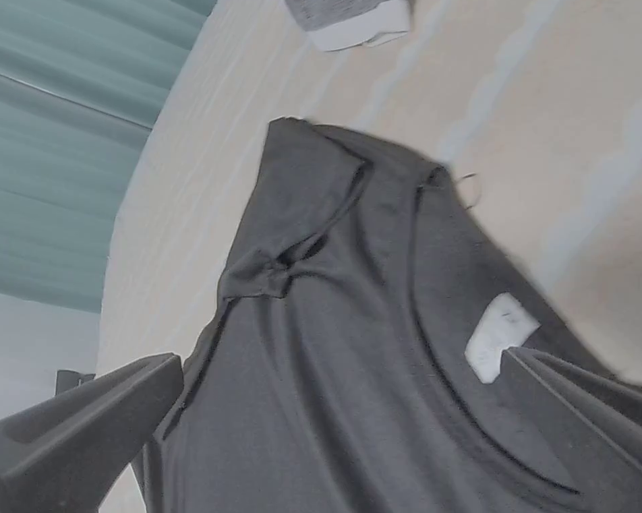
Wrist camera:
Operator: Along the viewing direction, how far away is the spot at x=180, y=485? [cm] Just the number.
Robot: 35.5
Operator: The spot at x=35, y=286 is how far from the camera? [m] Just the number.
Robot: 2.043
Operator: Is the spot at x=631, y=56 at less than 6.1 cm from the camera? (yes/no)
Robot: No.
